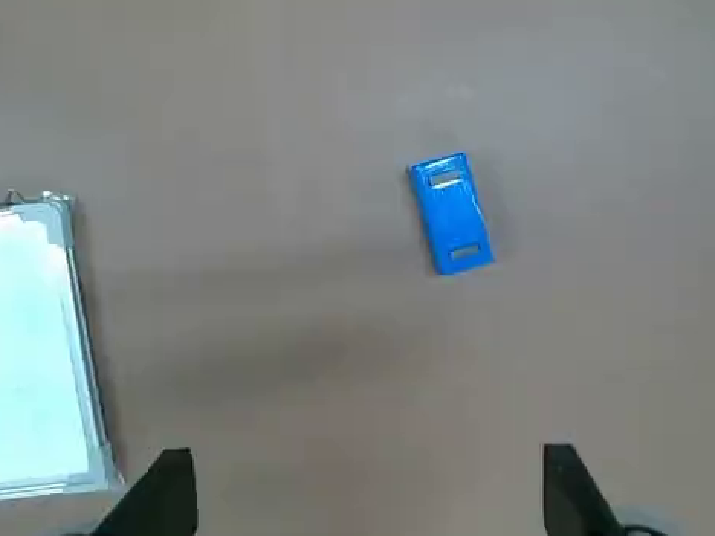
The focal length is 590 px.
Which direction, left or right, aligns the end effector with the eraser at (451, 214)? right
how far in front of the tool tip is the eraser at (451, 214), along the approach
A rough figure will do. 40 centimeters
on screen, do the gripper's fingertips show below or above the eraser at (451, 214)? below
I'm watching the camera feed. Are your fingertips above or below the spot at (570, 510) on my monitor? above
